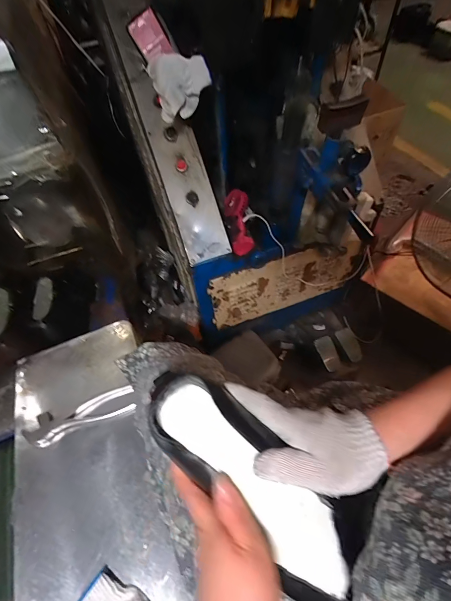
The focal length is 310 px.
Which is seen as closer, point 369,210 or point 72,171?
point 72,171

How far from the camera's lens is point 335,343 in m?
1.318

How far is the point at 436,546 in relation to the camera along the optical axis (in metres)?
0.187

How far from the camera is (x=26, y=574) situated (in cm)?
40.2

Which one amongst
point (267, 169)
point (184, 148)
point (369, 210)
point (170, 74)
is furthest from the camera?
point (267, 169)

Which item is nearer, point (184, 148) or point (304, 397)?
point (304, 397)

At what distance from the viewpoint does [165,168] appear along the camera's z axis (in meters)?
0.833

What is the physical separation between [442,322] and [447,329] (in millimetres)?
33

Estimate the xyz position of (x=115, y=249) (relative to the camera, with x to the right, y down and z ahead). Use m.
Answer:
(-0.251, -0.118, 0.709)

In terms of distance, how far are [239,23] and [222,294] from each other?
2.195ft

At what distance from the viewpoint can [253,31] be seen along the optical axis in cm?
63.3

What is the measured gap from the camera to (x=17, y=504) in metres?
0.449

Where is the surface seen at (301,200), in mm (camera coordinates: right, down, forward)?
(198, -260, 807)

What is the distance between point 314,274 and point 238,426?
3.032 ft

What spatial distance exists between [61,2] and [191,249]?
1477mm

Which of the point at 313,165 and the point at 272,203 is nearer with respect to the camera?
the point at 313,165

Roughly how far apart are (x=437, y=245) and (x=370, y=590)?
147.4cm

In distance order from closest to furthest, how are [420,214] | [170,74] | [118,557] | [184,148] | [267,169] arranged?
[118,557]
[170,74]
[184,148]
[267,169]
[420,214]

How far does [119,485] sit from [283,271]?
2.526ft

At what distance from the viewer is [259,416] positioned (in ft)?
0.999

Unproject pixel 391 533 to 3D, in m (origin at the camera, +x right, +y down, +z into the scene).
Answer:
(0.115, 0.161, 0.213)

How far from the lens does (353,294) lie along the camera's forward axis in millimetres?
1430

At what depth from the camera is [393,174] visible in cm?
205.8
